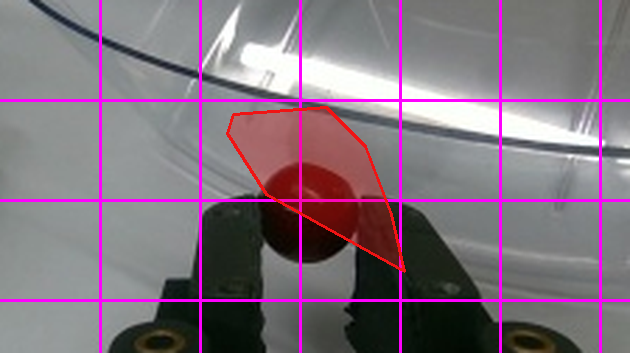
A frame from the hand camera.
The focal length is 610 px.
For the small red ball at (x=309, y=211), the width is 15 mm.
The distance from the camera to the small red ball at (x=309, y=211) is 91 mm.
